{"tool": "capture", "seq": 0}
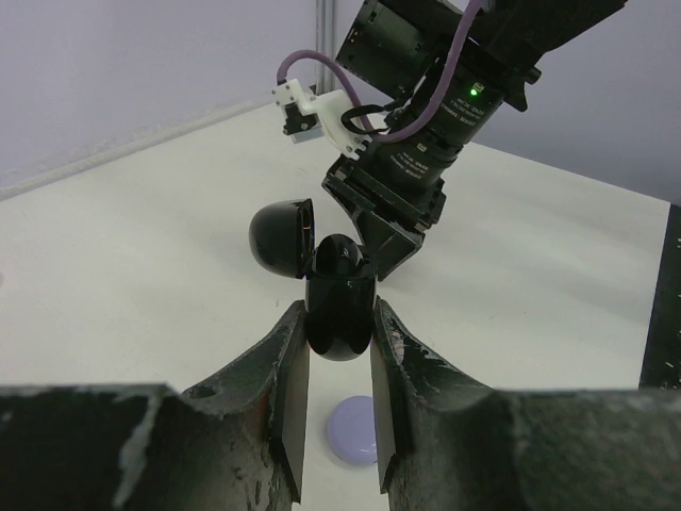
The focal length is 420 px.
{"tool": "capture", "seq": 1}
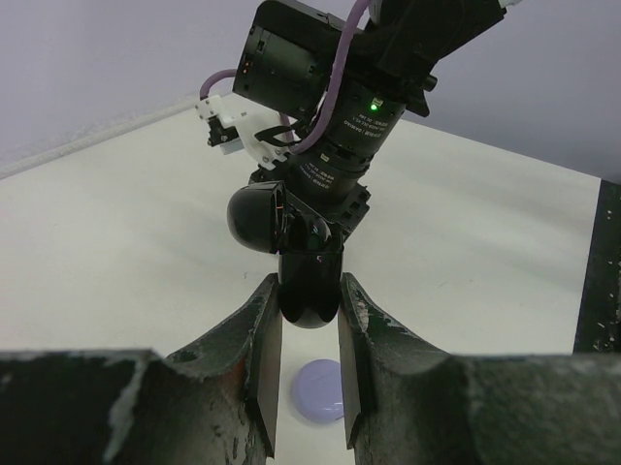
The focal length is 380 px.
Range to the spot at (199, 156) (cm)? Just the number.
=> 59.4
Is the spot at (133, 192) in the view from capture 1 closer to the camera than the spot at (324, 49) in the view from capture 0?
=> yes
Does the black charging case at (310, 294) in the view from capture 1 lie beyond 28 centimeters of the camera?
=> no
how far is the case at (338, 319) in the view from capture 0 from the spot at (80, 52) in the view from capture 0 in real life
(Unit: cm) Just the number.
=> 60.1
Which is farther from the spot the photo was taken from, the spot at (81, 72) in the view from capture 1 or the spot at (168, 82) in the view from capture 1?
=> spot at (168, 82) in the view from capture 1
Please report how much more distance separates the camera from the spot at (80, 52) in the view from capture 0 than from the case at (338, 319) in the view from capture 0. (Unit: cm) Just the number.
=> 41.0
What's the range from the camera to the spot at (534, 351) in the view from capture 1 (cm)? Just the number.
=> 34.6
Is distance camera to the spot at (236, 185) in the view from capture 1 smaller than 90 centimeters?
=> yes
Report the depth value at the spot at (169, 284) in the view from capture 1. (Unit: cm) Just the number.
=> 38.5
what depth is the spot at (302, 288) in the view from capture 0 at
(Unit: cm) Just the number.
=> 42.2
